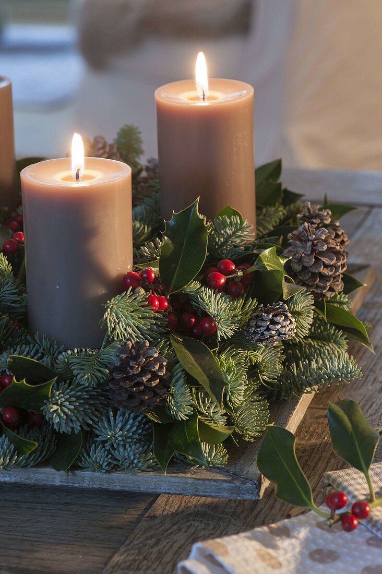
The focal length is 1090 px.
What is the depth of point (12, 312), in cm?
72.9
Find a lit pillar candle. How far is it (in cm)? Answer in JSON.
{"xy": [74, 244], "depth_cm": 67.1}
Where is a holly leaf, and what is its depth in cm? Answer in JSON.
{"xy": [183, 248], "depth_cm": 70.3}
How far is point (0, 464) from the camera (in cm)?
65.5
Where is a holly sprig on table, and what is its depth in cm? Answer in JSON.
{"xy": [343, 445], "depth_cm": 64.4}
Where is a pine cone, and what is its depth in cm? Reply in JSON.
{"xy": [317, 260], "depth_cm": 74.5}
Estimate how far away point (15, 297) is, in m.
0.723
